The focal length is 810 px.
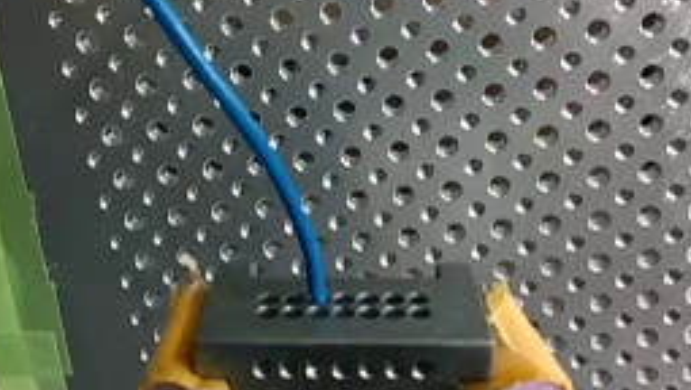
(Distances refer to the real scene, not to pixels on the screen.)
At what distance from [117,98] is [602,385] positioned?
0.833 ft

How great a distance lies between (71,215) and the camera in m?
0.36

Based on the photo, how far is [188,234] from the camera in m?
0.36

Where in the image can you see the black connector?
[345, 329]

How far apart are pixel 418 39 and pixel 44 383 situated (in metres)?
0.25

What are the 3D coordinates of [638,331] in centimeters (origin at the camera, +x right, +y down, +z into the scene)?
(13.1, 6.1, 36.9)

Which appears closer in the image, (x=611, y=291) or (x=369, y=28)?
(x=369, y=28)

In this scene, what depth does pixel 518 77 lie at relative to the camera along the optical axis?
0.33m

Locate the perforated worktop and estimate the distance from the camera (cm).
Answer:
(627, 123), 33.1 cm

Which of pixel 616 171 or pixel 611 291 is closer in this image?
pixel 616 171

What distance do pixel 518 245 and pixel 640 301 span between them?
0.06 metres

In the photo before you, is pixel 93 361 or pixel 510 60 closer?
pixel 510 60

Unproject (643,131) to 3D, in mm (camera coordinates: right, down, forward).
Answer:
(120, -26, 333)

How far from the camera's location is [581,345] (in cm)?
37.4

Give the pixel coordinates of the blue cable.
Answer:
(210, 82)

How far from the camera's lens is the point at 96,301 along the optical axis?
0.38 metres

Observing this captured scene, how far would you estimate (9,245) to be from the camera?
0.37 m

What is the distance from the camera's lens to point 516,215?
0.35 metres

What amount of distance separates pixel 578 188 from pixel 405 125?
0.254 ft

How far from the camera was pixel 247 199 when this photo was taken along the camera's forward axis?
0.35 metres
